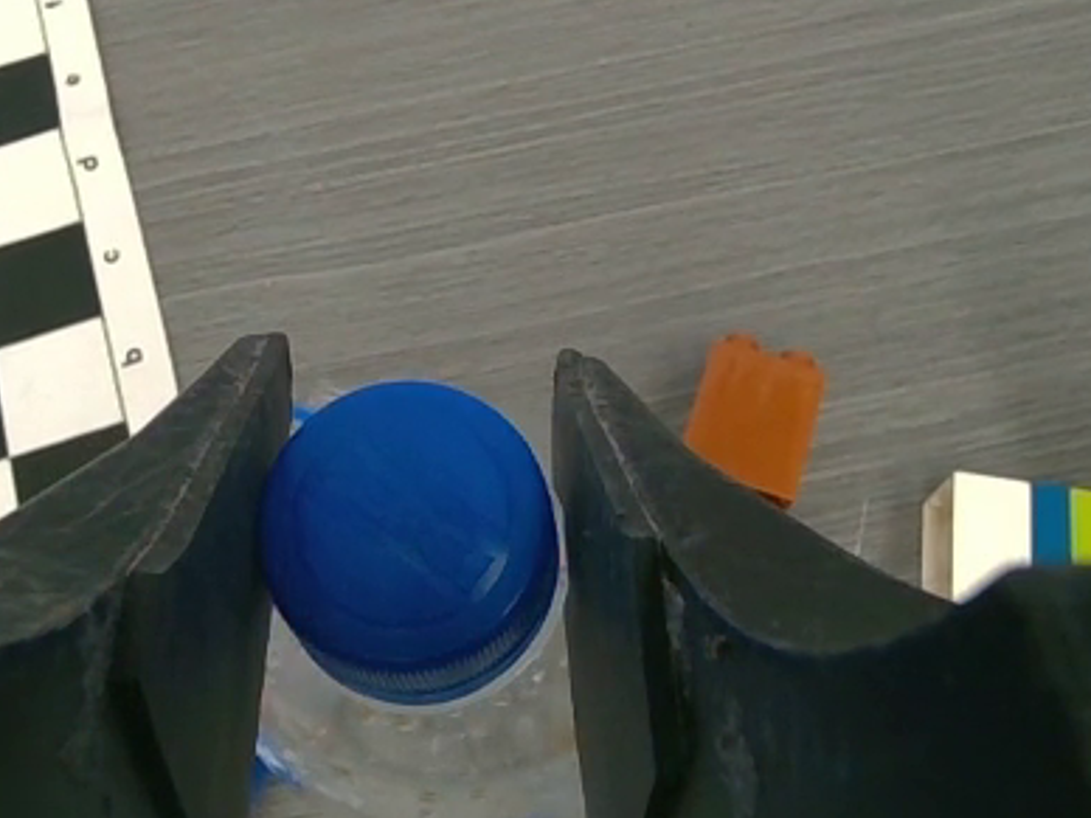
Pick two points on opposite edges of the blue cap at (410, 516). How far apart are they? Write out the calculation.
Physical size ≈ 3.2 cm
Endpoints: (410, 383), (410, 701)
Size in the image = 701 - 383 = 318 px
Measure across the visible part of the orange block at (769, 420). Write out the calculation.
Physical size ≈ 3.2 cm
Endpoints: (695, 399), (811, 433)
Size in the image = √((811 - 695)² + (433 - 399)²) = 121 px
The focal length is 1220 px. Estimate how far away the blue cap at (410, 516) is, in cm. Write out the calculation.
Distance = focal length × physical size / size in the image = 1220 × 3.2 / 318 = 12.3 cm
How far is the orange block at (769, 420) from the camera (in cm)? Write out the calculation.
Distance = focal length × physical size / size in the image = 1220 × 3.2 / 121 = 32.3 cm
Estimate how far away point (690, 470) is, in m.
0.103
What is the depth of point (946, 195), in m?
0.385
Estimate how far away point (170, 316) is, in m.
0.388
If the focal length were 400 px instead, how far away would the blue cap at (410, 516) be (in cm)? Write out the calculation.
Distance = focal length × physical size / size in the image = 400 × 3.2 / 318 = 4.0 cm
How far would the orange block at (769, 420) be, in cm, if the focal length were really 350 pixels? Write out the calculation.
Distance = focal length × physical size / size in the image = 350 × 3.2 / 121 = 9.3 cm
